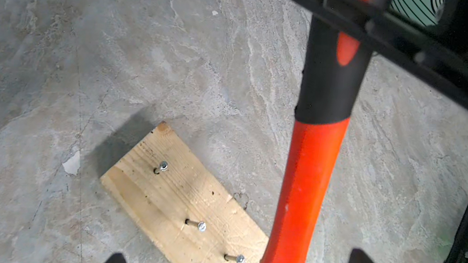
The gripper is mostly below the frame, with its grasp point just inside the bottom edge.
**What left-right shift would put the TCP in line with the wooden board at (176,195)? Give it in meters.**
Left by 0.057 m.

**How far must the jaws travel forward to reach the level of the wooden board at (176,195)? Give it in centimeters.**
Approximately 14.9 cm.

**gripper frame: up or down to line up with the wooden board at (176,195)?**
Down.

